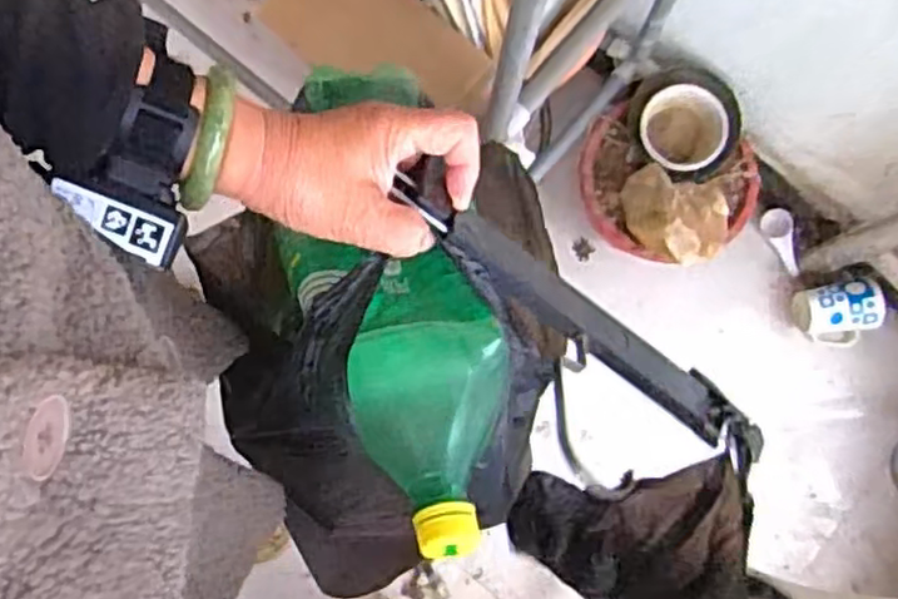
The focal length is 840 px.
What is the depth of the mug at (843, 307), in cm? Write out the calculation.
Opposite edges: (793, 322), (886, 302)
Actual span parallel to the image plane ≈ 15.2 cm
Apparent span = sqrt((886 - 793)^2 + (322 - 302)^2) = 95 px
Depth = focal length * actual span / apparent span = 840 * 15.2 / 95 = 134.4 cm
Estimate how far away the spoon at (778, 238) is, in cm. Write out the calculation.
Opposite edges: (783, 209), (789, 275)
Actual span parallel to the image plane ≈ 11.0 cm
Apparent span = sqrt((789 - 783)^2 + (275 - 209)^2) = 66 px
Depth = focal length * actual span / apparent span = 840 * 11.0 / 66 = 140.0 cm
